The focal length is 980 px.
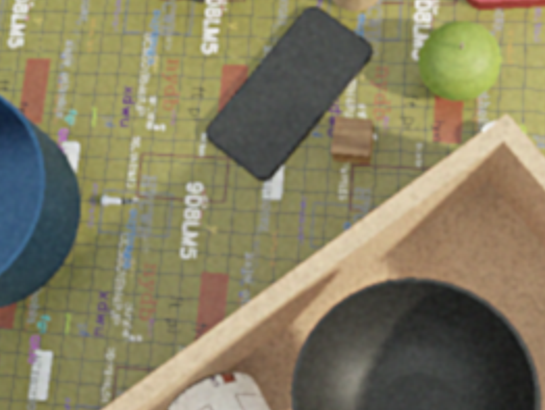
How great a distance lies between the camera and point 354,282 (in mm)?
760

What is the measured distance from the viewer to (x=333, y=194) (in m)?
0.778

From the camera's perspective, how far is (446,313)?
2.124ft

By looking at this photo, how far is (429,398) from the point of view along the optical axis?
2.149 feet

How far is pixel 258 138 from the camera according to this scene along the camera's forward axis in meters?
0.786

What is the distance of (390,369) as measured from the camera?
0.667 metres
